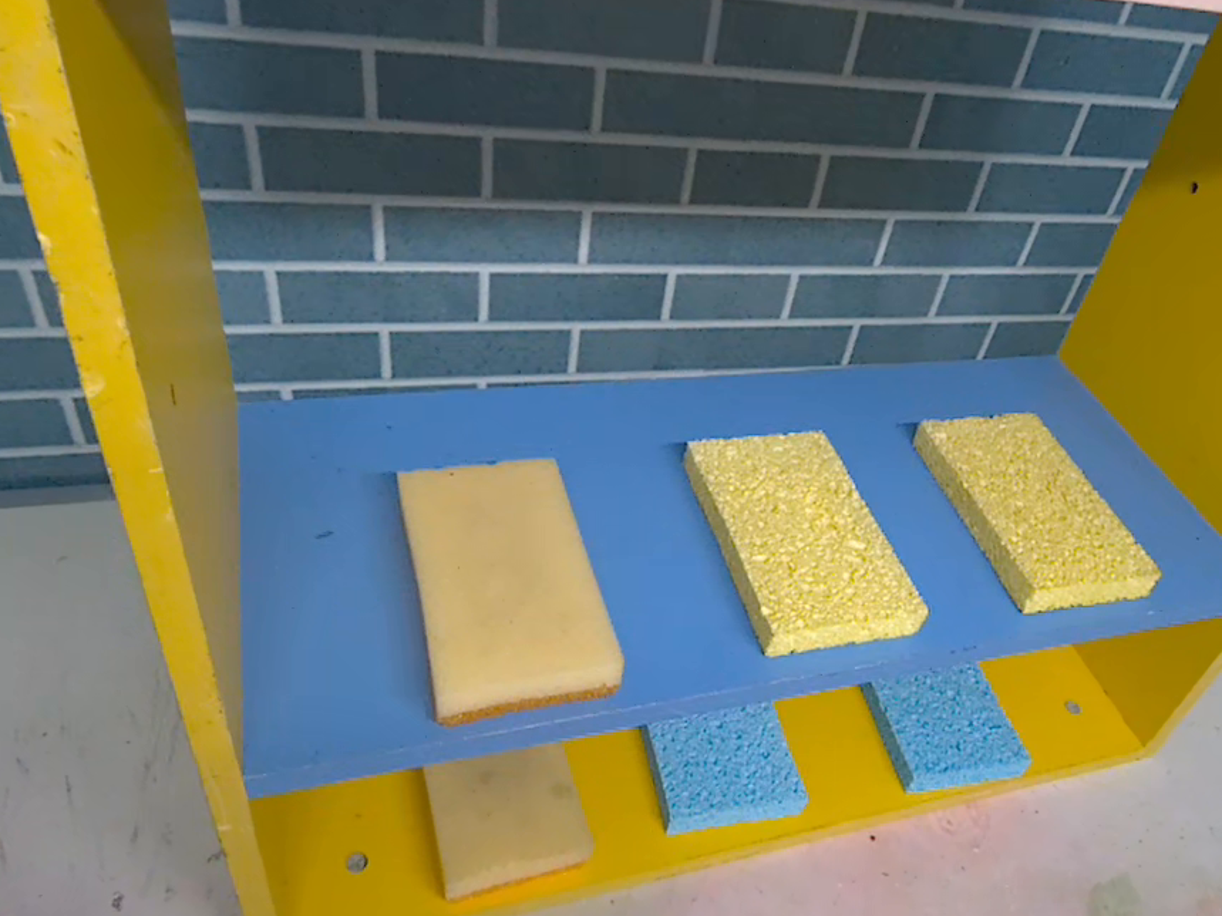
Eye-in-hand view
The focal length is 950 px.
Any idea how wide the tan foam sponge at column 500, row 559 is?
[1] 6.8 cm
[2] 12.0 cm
[1] 6.8 cm
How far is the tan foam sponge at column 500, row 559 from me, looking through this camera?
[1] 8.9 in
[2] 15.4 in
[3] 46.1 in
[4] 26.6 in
[2] 15.4 in
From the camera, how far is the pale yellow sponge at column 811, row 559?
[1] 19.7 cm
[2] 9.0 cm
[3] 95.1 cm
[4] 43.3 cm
[4] 43.3 cm
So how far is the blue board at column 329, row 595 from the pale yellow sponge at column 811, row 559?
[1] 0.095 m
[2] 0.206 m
[2] 0.206 m
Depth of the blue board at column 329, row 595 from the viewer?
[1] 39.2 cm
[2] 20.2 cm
[1] 39.2 cm
